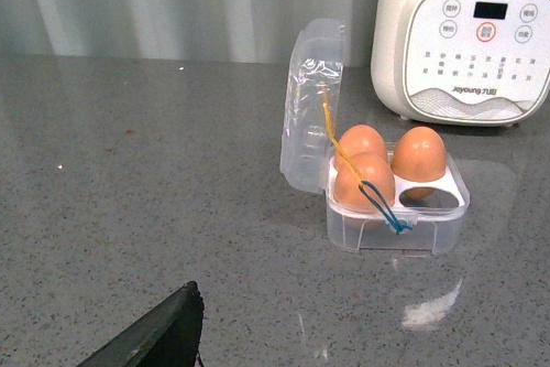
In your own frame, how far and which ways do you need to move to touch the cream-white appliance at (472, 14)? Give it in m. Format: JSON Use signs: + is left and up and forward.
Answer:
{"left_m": -0.117, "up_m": 0.019, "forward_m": 0.376}
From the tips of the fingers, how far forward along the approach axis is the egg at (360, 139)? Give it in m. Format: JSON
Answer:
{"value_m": 0.229}
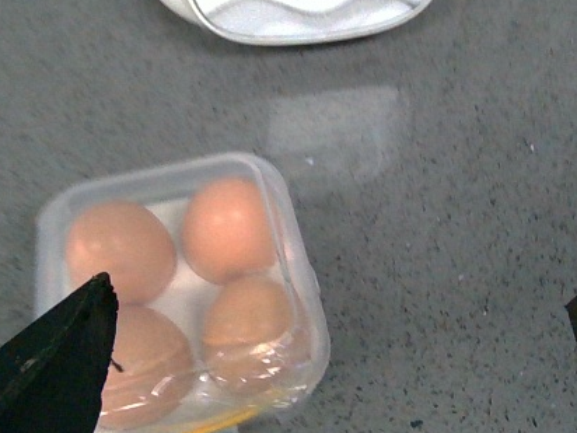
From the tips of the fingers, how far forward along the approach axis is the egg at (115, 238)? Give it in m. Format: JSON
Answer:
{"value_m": 0.088}
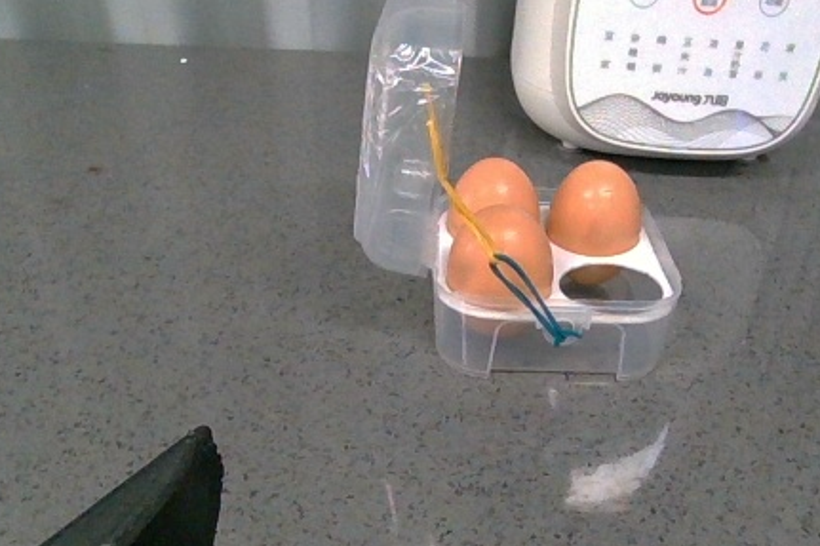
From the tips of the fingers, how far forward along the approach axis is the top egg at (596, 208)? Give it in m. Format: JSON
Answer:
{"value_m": 0.227}
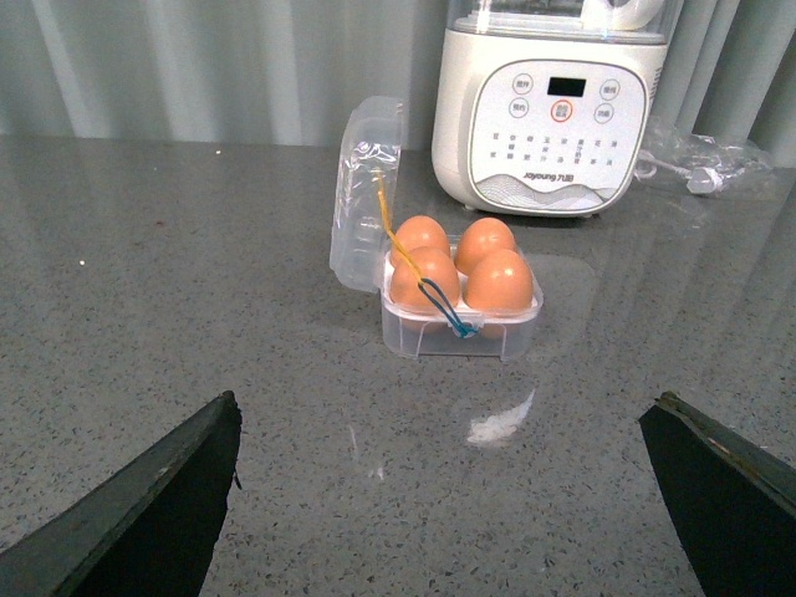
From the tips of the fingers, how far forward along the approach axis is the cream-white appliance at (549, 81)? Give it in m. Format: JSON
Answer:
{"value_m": 0.377}
